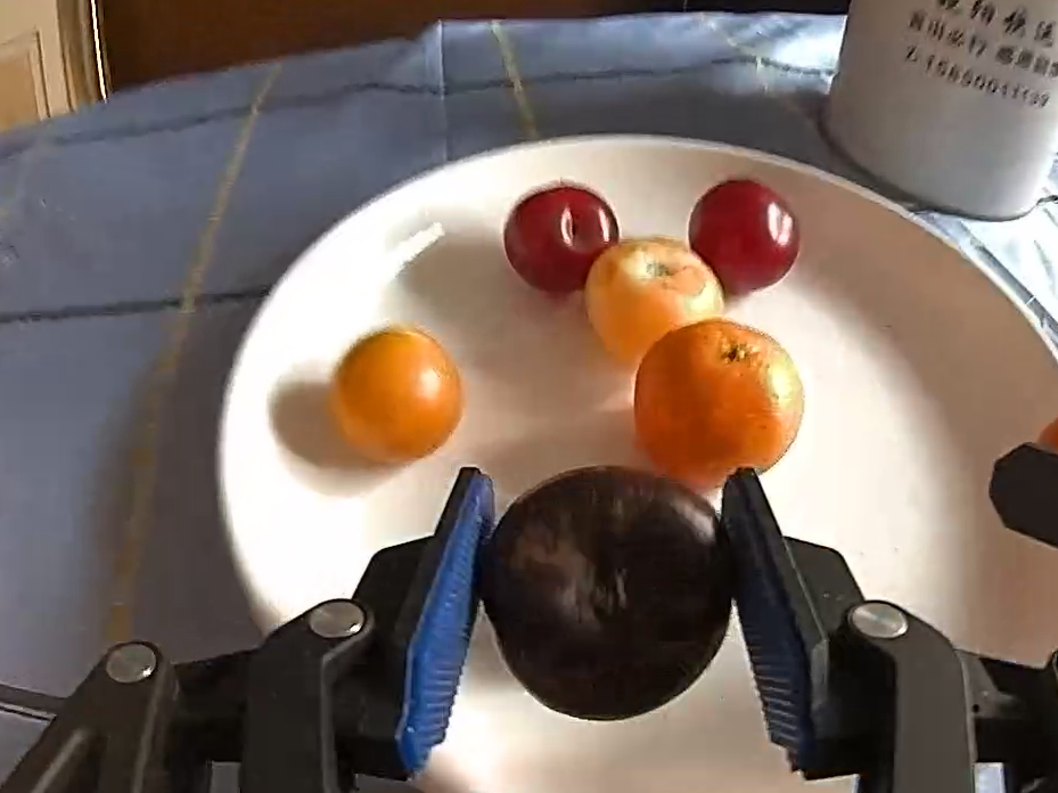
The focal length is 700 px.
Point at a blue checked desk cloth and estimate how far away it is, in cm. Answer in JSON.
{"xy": [80, 288], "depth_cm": 24.3}
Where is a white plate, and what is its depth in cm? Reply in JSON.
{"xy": [921, 365], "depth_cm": 23.2}
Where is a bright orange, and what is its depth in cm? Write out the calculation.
Pixel: (719, 395)
Edges: (636, 427), (796, 374)
Span in the image = √((796 - 636)² + (427 - 374)²) = 169 px
Physical span ≈ 4.4 cm
Depth = focal length × physical span / span in the image = 700 × 4.4 / 169 = 18.2 cm
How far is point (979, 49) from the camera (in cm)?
27.5
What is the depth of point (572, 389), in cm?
21.6
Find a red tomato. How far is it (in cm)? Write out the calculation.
Pixel: (560, 227)
Edges: (525, 279), (590, 190)
Span in the image = √((590 - 525)² + (279 - 190)²) = 110 px
Physical span ≈ 3.7 cm
Depth = focal length × physical span / span in the image = 700 × 3.7 / 110 = 23.5 cm
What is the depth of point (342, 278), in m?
0.216
